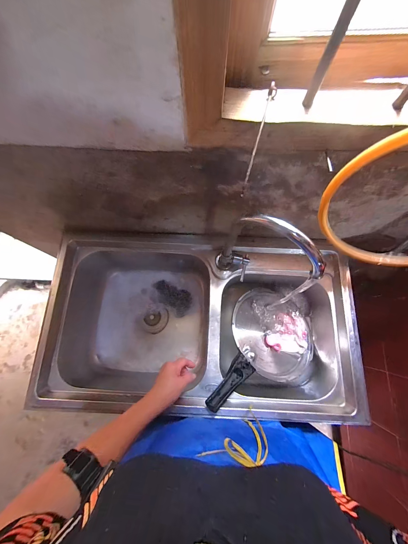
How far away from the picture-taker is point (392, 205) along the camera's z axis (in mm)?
433

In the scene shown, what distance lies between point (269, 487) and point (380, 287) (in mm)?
795

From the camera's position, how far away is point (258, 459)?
30.4 centimetres

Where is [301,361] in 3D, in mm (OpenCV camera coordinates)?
(289, 266, 630)

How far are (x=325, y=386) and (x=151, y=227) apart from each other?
2.091 ft

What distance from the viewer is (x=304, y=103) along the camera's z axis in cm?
27.7

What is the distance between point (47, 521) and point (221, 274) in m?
0.504

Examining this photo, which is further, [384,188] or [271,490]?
[384,188]

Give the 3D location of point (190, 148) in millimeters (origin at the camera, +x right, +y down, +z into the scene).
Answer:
(-20, -187, 322)

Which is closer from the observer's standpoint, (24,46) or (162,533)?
(24,46)

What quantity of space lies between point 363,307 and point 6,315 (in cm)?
212.5

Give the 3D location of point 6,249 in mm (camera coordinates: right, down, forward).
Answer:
(-1424, -165, 1527)

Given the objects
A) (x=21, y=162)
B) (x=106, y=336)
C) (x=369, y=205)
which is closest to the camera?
(x=21, y=162)

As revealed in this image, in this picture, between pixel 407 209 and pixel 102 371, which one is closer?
pixel 407 209

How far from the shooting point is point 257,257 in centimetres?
58.8

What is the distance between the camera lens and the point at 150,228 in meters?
0.577

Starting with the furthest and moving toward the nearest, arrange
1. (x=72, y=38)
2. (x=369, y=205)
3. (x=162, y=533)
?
1. (x=369, y=205)
2. (x=162, y=533)
3. (x=72, y=38)

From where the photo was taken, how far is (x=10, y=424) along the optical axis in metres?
1.330

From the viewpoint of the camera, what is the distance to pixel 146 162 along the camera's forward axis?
0.350 m

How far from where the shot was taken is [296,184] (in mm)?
387

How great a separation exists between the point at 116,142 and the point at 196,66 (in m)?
0.150

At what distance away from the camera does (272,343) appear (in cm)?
64.3

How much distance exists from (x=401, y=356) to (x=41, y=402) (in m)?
1.064
